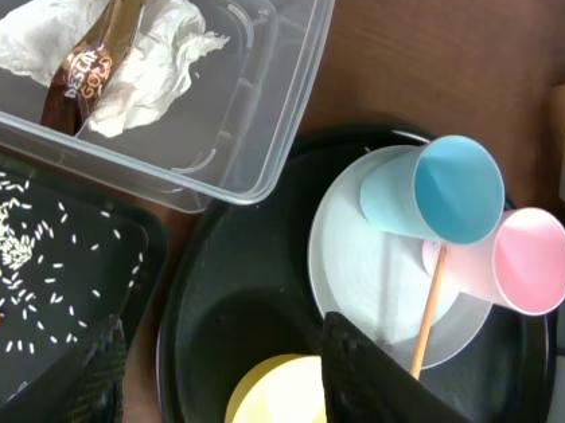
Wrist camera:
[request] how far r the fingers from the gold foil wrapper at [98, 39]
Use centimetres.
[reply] 24.1 cm.
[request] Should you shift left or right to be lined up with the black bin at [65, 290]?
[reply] Left.
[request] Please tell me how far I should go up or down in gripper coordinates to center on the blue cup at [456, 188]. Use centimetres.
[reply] Down by 7.5 cm.
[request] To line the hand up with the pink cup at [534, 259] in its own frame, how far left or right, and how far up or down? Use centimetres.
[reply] Right by 22.8 cm, down by 12.0 cm.
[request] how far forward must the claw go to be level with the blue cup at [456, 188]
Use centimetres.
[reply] 22.0 cm.
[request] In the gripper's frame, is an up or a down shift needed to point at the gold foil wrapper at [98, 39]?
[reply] Up.
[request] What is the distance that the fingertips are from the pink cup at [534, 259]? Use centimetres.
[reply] 32.2 cm.
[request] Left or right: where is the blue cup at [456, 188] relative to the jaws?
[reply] Right.
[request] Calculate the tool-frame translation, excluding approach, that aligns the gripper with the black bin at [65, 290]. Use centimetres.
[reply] Left by 11.5 cm, down by 13.5 cm.
